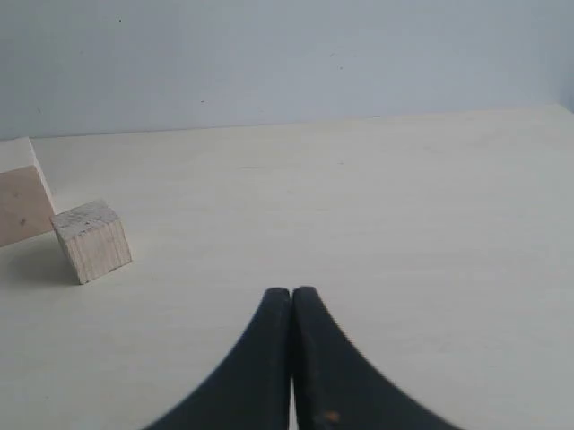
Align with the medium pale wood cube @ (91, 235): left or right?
left
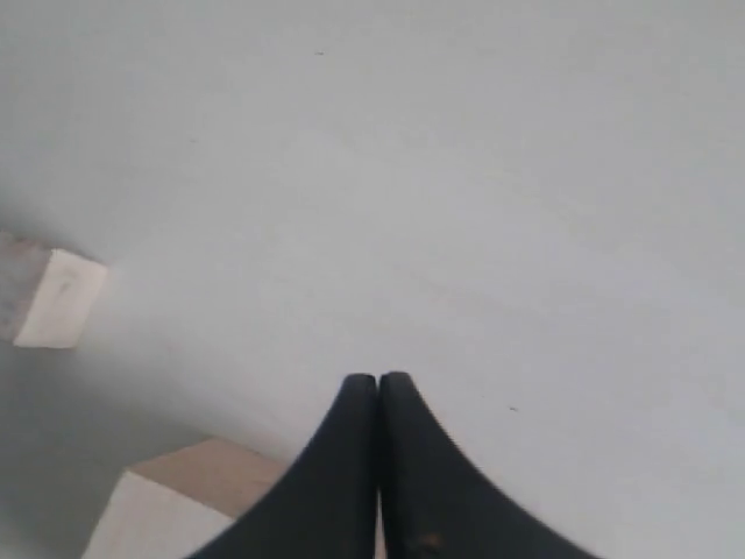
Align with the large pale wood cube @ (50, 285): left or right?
left
